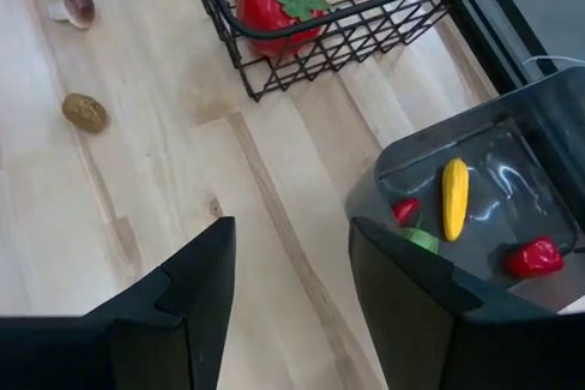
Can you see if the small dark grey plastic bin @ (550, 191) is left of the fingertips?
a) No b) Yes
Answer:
a
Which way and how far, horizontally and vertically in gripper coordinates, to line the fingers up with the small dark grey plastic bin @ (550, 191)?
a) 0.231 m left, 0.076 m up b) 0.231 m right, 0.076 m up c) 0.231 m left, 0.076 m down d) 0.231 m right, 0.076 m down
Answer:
d
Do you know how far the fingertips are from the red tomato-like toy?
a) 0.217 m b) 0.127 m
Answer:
a
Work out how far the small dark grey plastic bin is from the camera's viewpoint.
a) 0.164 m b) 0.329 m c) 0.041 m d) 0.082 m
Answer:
b
